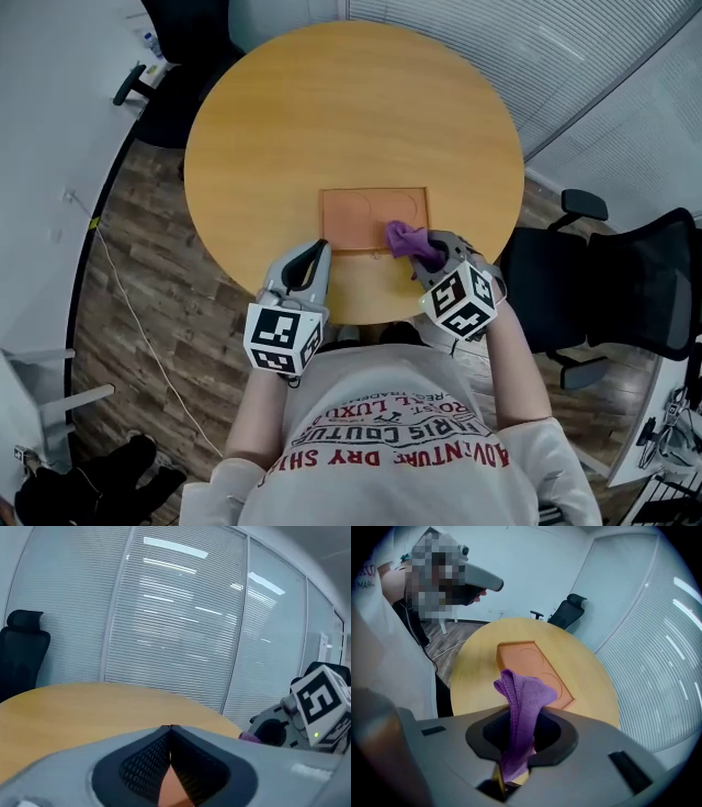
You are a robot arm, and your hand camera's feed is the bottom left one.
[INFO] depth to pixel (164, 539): 36 inches
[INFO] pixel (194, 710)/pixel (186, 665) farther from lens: Pixel (186, 665)
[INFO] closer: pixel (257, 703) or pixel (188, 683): Pixel (188, 683)
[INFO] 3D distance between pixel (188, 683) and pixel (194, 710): 18 inches
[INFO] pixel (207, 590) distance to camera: 42 inches
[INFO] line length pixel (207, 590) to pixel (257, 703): 51 inches
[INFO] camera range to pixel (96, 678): 40 inches
